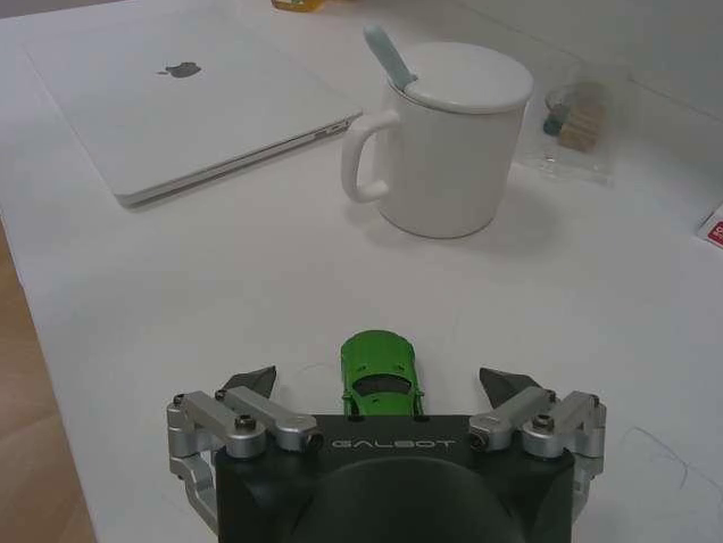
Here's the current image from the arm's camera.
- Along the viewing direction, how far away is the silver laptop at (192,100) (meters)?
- 0.384 m.
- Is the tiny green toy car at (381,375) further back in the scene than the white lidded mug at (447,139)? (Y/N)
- N.
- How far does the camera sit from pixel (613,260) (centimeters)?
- 29.6 cm.
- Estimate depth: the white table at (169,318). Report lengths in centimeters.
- 24.8 cm.
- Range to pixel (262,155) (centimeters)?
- 34.6 cm.
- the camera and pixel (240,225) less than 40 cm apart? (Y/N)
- Y.
